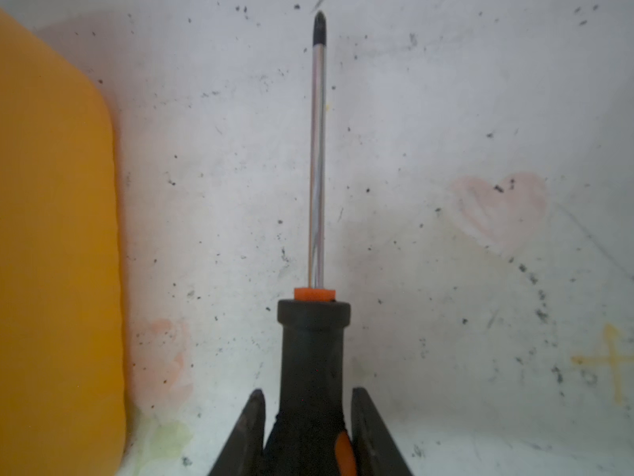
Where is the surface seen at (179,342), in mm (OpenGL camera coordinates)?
(-71, -50, -133)

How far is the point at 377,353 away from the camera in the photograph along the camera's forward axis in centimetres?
11.6

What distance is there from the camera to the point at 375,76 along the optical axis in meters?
0.12

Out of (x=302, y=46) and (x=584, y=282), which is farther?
(x=302, y=46)

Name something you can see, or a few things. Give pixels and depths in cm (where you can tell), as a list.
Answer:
- shallow yellow-orange plastic bin [39, 247]: 9.5 cm
- black-and-orange screwdriver [312, 345]

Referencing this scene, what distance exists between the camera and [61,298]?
101mm

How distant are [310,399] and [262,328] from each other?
5.8 cm

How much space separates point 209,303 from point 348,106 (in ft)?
0.36

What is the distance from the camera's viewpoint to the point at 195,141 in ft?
0.46

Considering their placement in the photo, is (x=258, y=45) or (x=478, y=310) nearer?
(x=478, y=310)

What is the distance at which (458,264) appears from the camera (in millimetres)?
113

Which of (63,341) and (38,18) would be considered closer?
(63,341)

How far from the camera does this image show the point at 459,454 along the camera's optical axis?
108 mm

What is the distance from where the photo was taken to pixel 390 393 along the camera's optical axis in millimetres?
114

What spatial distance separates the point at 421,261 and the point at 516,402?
2.45 inches

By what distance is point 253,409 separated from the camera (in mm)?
72

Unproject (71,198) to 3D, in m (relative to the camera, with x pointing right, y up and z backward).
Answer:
(-0.104, 0.016, -0.110)

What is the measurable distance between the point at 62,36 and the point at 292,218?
0.18m
